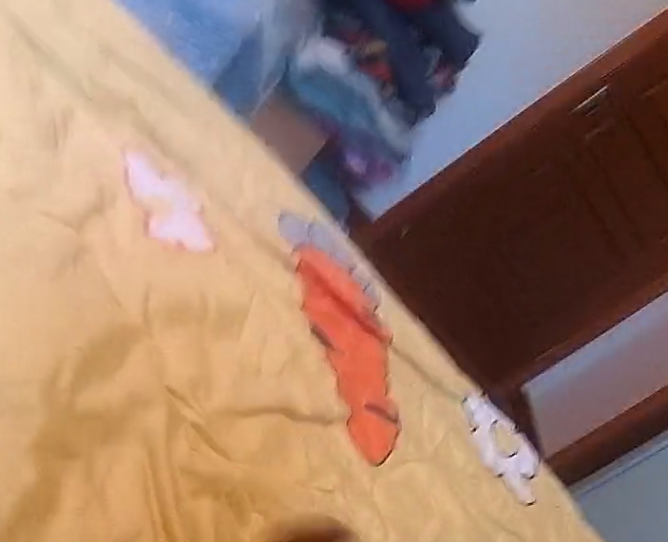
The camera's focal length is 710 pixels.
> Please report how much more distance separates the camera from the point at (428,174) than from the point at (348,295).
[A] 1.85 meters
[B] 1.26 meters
[A]
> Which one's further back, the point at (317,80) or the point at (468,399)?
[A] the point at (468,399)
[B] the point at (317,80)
[B]
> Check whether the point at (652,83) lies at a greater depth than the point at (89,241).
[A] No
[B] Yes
[B]
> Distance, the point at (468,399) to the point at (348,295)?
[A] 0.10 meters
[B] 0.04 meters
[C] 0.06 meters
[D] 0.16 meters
[D]
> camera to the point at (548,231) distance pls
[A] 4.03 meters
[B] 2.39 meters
[B]
